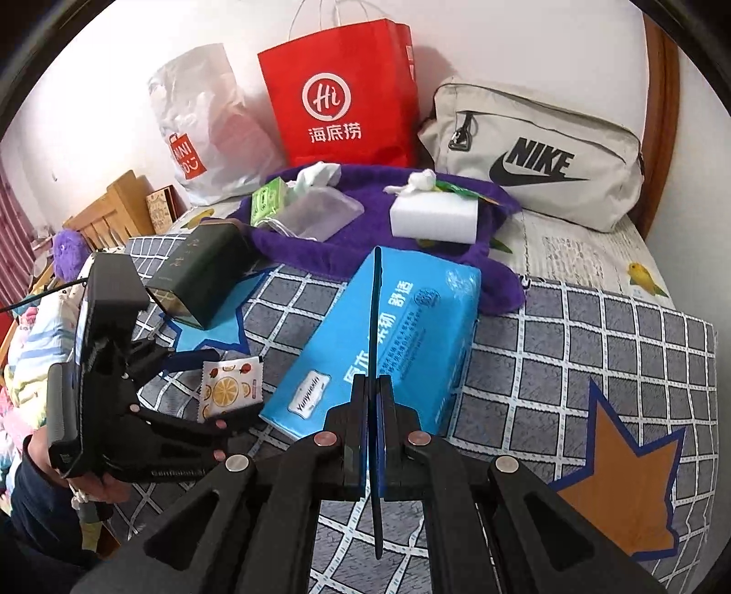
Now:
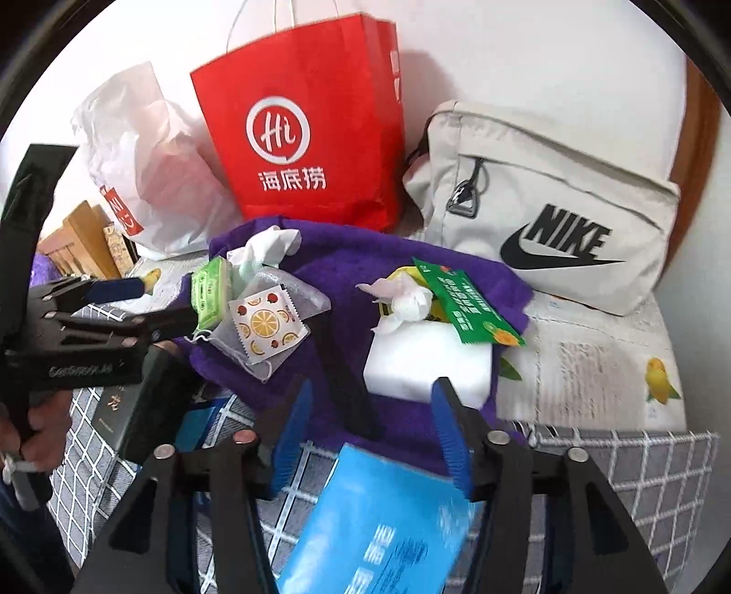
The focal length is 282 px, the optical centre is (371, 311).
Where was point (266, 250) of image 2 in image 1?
[315, 175]
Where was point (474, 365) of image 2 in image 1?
[466, 208]
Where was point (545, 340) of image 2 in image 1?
[532, 234]
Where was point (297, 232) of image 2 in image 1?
[339, 166]
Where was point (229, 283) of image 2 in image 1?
[285, 195]
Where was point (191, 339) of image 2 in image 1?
[253, 225]
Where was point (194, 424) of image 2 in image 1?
[243, 288]
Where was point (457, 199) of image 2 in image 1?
[456, 140]
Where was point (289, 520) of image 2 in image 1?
hidden
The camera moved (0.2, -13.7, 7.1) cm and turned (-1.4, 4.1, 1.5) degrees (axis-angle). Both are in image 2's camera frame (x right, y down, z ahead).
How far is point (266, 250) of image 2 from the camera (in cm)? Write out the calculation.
Same point in image 1: (315, 175)
Lens distortion: too large to triangulate
Estimated depth ≈ 28.8 cm
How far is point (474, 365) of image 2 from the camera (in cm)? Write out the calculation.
Same point in image 1: (466, 208)
Lens distortion: too large to triangulate
Estimated depth ≈ 16.5 cm
